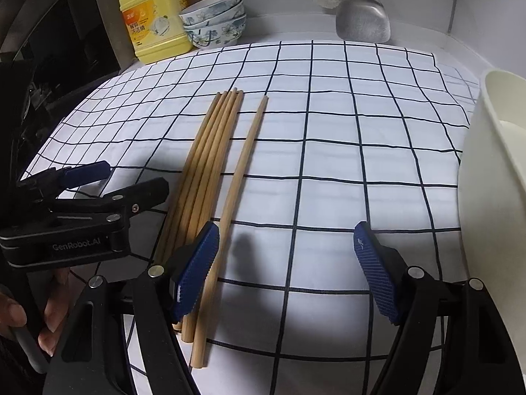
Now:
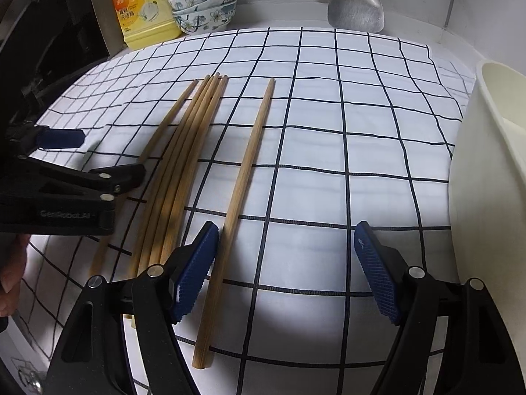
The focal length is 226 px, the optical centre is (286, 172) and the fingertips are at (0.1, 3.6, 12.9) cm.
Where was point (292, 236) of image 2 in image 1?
[317, 242]
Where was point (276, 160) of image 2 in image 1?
[299, 172]
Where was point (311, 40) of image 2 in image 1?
[323, 53]
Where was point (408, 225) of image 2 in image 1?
[421, 228]
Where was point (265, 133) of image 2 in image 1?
[286, 146]
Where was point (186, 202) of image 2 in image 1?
[210, 214]
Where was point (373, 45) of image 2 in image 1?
[381, 56]
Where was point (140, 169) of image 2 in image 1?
[161, 183]
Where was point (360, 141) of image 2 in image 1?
[375, 152]
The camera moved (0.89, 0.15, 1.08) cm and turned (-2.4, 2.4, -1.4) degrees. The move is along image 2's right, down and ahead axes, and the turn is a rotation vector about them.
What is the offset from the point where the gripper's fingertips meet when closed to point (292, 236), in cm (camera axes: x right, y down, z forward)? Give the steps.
Match in image 1: (317, 242)
Lens distortion: small
Without the rotation = (317, 242) rotated by (2.4, -2.4, 1.4) degrees = (306, 232)
Parallax in x = 306 - 292 = 14 px
Pixels from centre = 306 - 286 = 20 px
Depth = (focal length * move right - pixels from centre * move ahead) / parallax = (226 * 0.89 - 20 * 1.08) / 14 = (201.14 - 21.6) / 14 = 179.54 / 14 = 12.8 cm
Right of the camera = (x - centre x) * depth / focal length = (292 - 286) * 12.8 / 226 = 0.3 cm
Down from the camera = (y - centre y) * depth / focal length = (236 - 172) * 12.8 / 226 = 3.6 cm
Offset = (right, down, depth) - fingertips = (0.3, 3.6, 12.8) - (0.1, 3.6, 12.9) = (0.2, 0.0, -0.1) cm
Between the fingers? yes
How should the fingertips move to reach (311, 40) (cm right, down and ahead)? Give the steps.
Match in image 1: (323, 53)
Lens distortion: too large to triangulate
Estimated depth ~ 26.1 cm
Right of the camera ~ 3.4 cm
Down from the camera ~ -17.5 cm
Offset = (right, down, depth) - fingertips = (3.4, -17.5, 26.1) - (0.1, 3.6, 12.9) = (3.3, -21.1, 13.2) cm
Between the fingers? no
